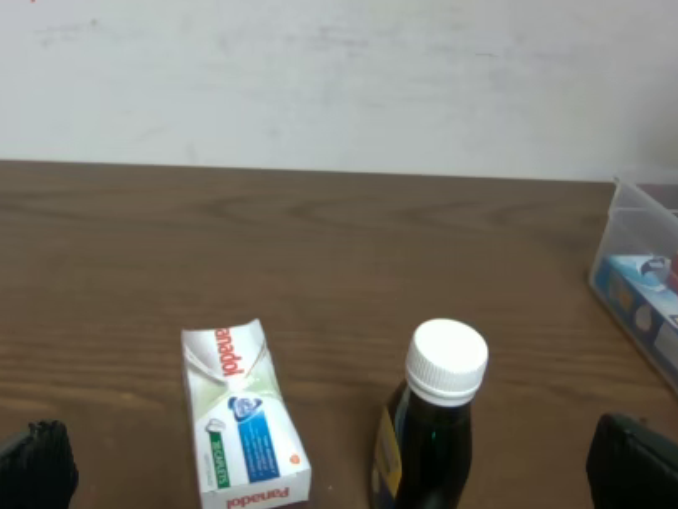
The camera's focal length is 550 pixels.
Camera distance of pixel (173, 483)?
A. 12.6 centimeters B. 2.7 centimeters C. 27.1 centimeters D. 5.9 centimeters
C

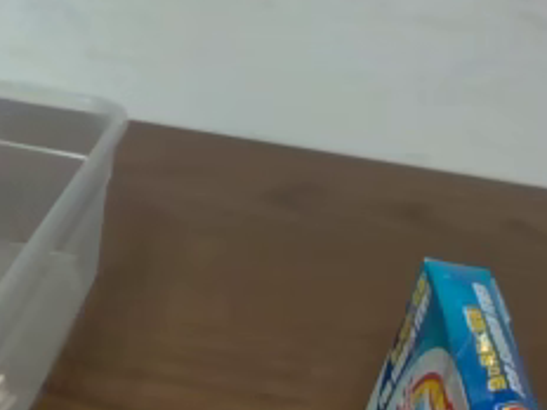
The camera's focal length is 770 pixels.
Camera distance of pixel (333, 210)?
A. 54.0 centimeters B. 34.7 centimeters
A

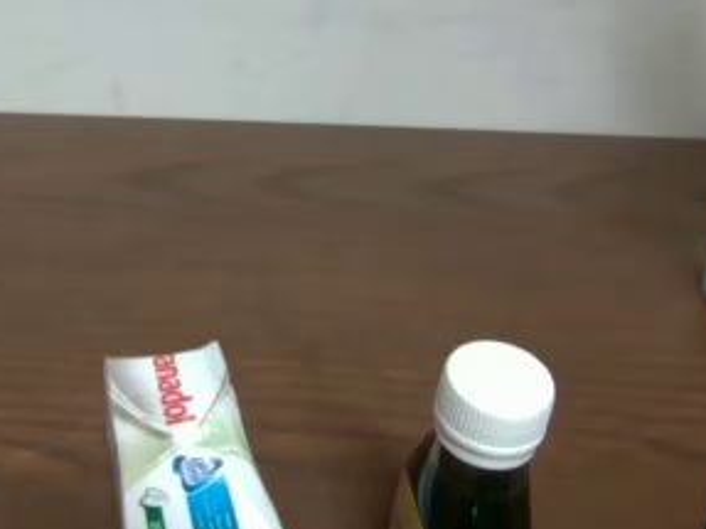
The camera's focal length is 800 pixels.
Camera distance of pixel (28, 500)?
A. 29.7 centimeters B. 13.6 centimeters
A

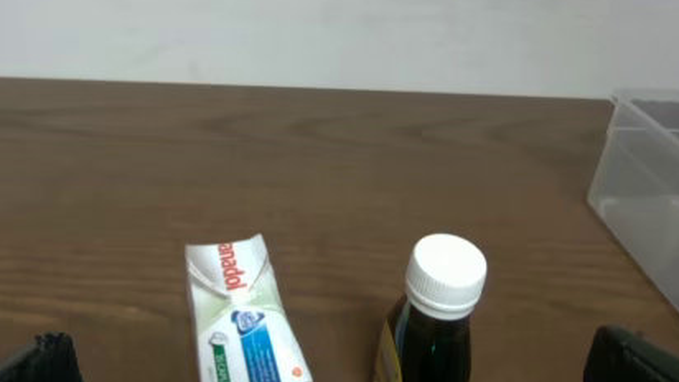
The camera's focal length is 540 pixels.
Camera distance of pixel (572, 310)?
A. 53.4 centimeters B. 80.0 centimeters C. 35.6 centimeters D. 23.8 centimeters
C

